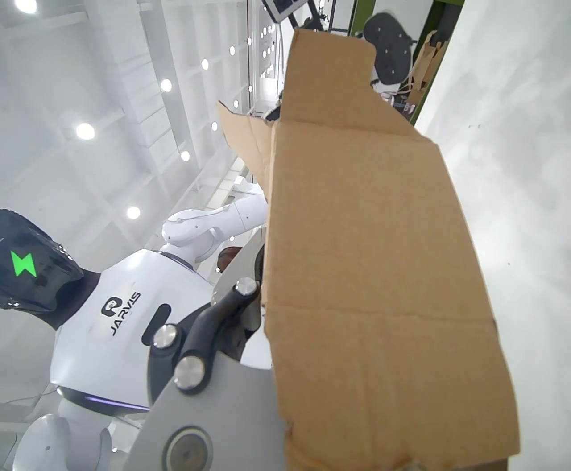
1. Is the surface at (x=167, y=389) more in the foreground than the surface at (x=177, y=175)? (Y/N)
Y
2. Which has the larger distance to the camera, the surface at (x=181, y=71) or the surface at (x=273, y=385)?
The surface at (x=181, y=71) sits farther back.
3. Is the surface at (x=93, y=27) nearer the camera than the surface at (x=234, y=53), or is it the reverse?
The surface at (x=93, y=27) sits closer.
4. Camera-to-surface at (x=244, y=43) range in m? Roughly is fine.
The depth is 6.0 meters.
5. Length of the straight line joining the surface at (x=234, y=53) and the surface at (x=181, y=71) in m? Roughly is fine.
About 2.1 meters.
